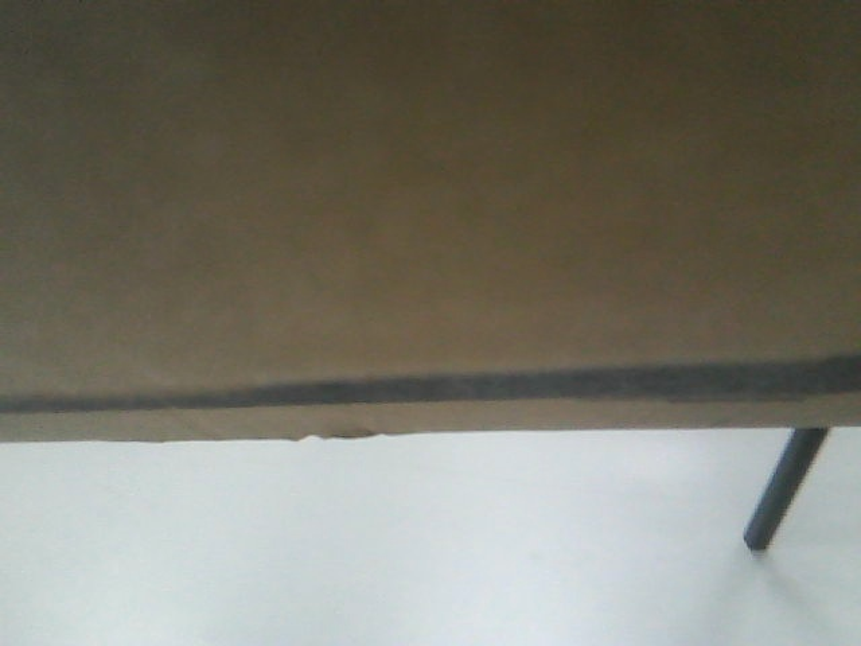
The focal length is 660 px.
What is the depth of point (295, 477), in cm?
154.8
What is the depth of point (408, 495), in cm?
148.9
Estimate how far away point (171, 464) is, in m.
1.59
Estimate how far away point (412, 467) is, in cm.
156.3
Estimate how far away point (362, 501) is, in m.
1.46
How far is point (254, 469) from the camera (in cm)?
157.2
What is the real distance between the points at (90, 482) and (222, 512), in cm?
36.1
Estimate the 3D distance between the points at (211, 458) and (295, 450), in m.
0.20
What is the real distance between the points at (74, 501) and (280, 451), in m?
0.46
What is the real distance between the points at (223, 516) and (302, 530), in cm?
19.6
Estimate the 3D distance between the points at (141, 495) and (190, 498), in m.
0.13
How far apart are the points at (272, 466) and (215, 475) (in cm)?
14.6
